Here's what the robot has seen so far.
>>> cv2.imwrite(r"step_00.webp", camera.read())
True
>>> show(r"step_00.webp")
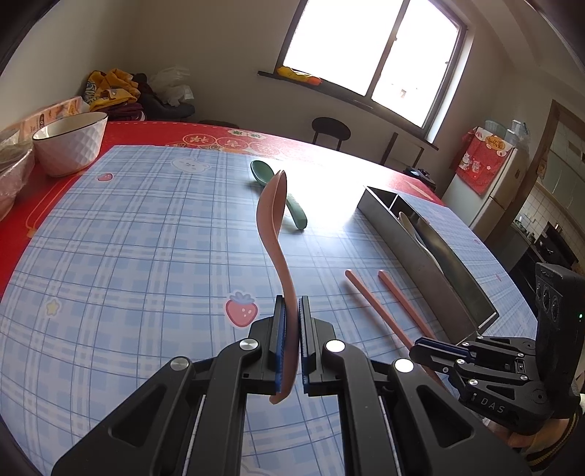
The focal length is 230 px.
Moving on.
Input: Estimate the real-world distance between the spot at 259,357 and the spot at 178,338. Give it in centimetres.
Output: 8.4cm
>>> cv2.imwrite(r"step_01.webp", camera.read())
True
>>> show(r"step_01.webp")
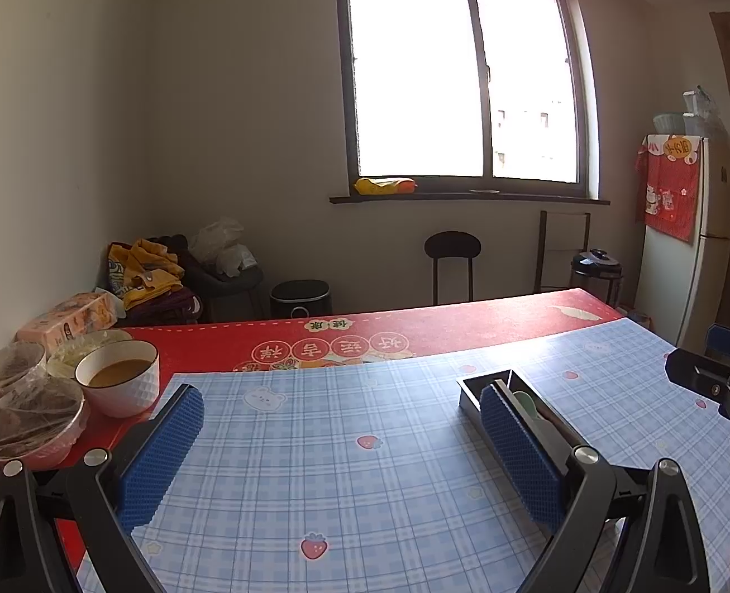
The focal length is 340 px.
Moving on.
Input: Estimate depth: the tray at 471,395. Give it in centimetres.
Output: 41.4cm
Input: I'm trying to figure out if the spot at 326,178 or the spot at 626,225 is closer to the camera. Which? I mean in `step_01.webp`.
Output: The spot at 326,178
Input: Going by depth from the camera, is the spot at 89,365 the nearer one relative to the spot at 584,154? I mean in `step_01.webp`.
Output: Yes
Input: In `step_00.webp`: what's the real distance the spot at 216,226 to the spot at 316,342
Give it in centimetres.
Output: 17.5cm
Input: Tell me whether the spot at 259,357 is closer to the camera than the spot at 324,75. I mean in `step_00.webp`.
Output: Yes
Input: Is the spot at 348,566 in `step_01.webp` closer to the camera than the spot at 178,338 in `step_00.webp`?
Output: No
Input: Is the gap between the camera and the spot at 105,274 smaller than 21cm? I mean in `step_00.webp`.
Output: Yes
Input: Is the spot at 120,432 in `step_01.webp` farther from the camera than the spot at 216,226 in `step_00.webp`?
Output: Yes
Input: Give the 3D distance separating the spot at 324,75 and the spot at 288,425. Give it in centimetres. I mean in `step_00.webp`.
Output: 161.7cm
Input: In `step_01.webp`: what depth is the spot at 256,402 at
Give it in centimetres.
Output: 47.0cm
